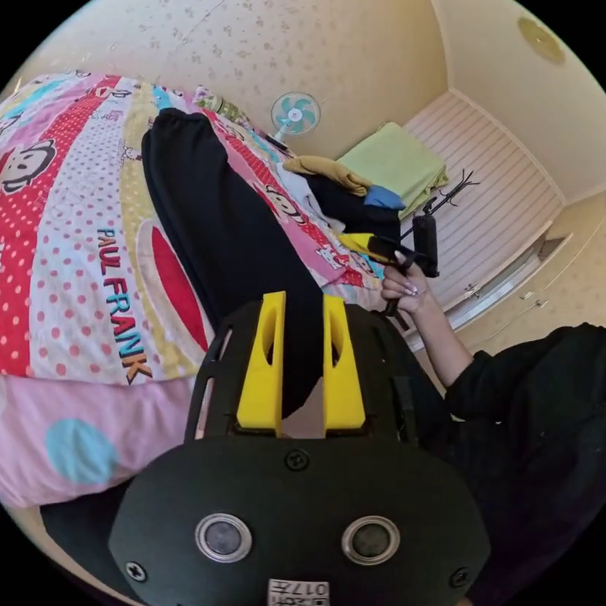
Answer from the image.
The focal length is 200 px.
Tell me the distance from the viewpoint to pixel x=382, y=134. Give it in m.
2.11
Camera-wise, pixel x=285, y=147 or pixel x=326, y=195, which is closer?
pixel x=326, y=195
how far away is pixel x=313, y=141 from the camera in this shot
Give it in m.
1.91
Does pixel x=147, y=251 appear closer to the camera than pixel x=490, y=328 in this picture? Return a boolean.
True
